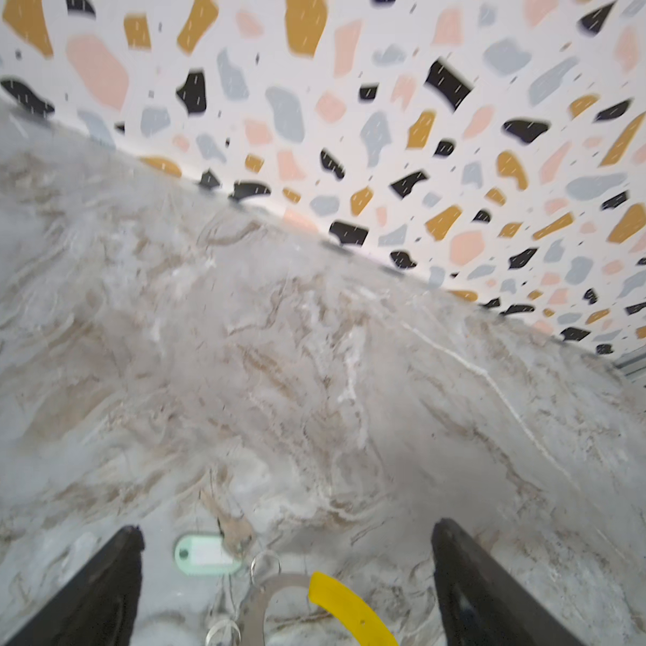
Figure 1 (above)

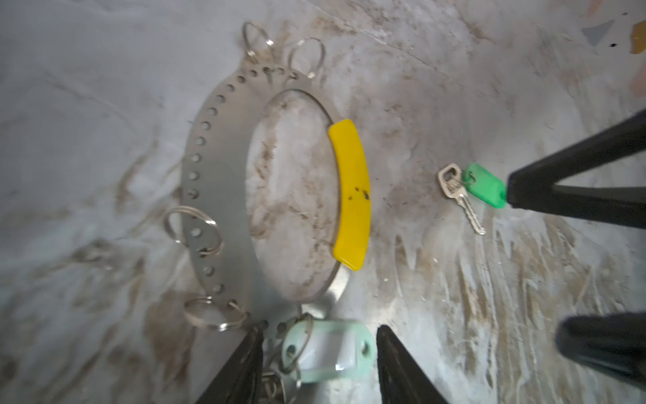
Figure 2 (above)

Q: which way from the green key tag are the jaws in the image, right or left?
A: left
